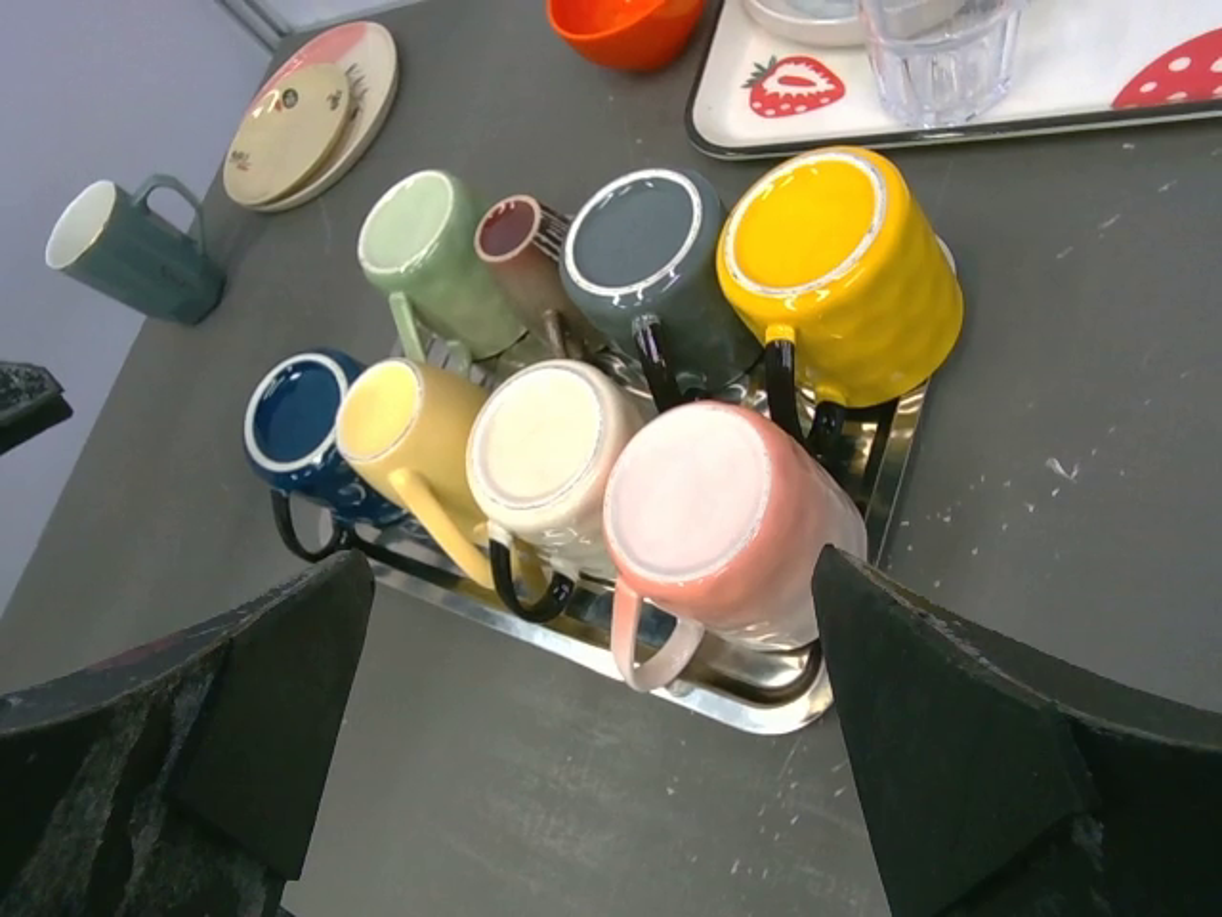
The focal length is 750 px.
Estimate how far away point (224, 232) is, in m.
0.71
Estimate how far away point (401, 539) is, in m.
0.47
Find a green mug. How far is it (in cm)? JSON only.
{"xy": [107, 239], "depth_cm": 57.5}
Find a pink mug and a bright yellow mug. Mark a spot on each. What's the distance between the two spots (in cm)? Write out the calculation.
Pink mug: pixel (722, 514), depth ~ 26.9 cm
Bright yellow mug: pixel (833, 266), depth ~ 28.9 cm
Offset in the image plane ~ 10.5 cm
Depth offset = 28.9 - 26.9 = 2.0 cm
Total distance = sqrt(offset in the image plane**2 + depth offset**2) = sqrt(10.5**2 + 2.0**2) = 10.7 cm
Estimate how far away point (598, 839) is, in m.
0.35
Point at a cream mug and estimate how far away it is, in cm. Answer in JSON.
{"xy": [548, 434], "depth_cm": 33.4}
